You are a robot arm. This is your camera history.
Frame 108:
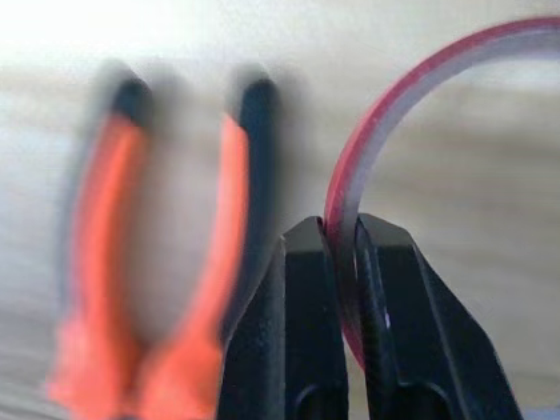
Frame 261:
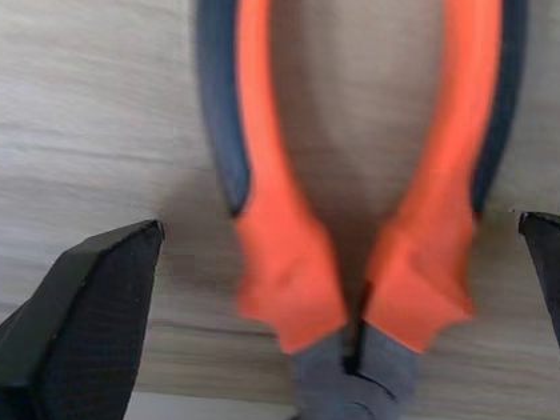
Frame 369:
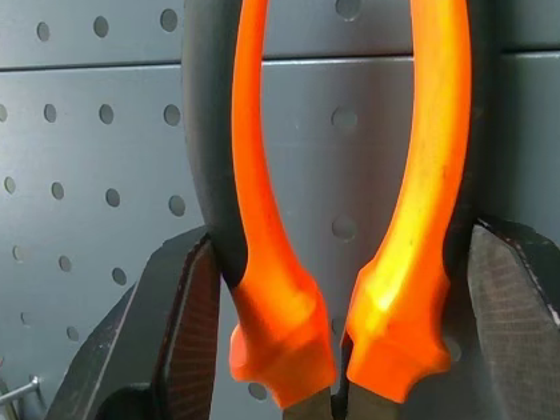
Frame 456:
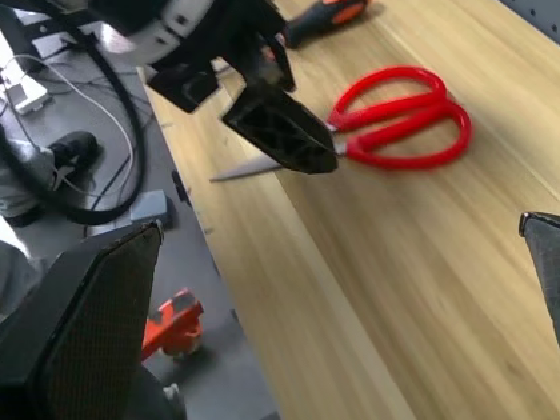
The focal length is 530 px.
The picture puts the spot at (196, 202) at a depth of 322mm.
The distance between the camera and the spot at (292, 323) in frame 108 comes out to 67mm.
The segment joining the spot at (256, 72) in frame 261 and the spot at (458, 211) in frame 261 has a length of 41mm.
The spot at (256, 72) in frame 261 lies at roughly 81mm from the camera.
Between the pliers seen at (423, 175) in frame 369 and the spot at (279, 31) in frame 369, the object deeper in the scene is the spot at (279, 31) in frame 369.
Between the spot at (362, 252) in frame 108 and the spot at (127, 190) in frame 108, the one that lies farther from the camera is the spot at (127, 190) in frame 108.
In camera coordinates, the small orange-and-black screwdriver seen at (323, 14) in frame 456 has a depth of 397mm.
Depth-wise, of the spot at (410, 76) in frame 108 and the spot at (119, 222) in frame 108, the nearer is the spot at (410, 76) in frame 108.
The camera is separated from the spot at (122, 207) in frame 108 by 160mm.
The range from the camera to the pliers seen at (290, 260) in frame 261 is 90mm.
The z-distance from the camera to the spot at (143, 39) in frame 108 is 182mm.
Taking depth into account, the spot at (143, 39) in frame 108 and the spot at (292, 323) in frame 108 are 146mm apart.
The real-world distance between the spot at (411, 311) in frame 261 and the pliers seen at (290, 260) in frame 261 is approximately 24mm.
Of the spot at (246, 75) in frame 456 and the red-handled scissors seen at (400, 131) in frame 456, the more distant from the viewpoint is the red-handled scissors seen at (400, 131) in frame 456.
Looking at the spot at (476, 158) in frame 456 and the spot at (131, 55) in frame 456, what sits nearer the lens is the spot at (131, 55) in frame 456.
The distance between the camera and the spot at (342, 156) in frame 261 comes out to 97mm.
